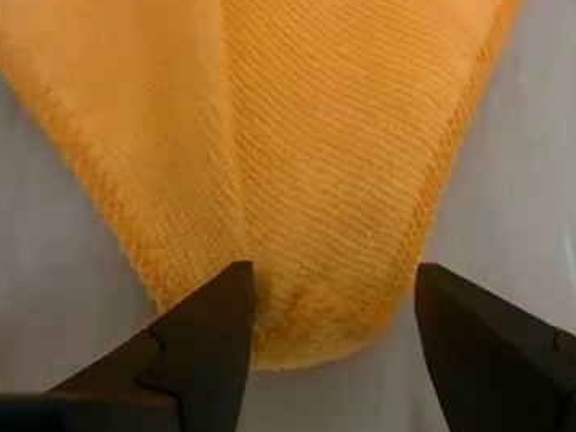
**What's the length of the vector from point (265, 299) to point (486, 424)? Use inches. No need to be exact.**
2 inches

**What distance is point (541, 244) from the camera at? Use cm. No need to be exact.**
12 centimeters

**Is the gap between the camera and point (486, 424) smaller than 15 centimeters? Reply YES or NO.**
YES

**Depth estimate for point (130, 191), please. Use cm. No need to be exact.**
10 centimeters

